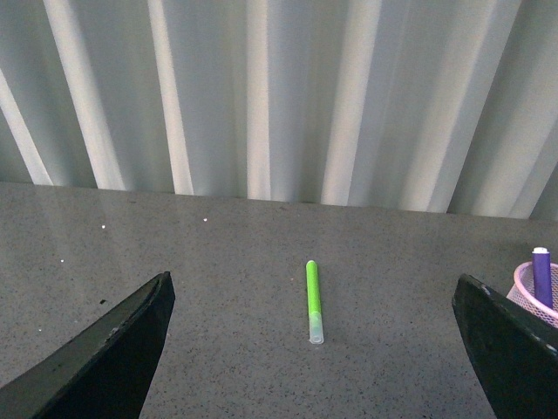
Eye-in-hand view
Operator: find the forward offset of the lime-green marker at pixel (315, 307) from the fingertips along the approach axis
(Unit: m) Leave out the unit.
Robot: 0.239
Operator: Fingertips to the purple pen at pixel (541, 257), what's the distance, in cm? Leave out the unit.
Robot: 39.2
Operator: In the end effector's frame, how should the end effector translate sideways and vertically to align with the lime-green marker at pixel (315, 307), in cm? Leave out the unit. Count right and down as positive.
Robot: [3.7, 24.7]
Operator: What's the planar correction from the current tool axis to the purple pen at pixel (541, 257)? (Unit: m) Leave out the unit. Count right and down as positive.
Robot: [0.279, 0.159]
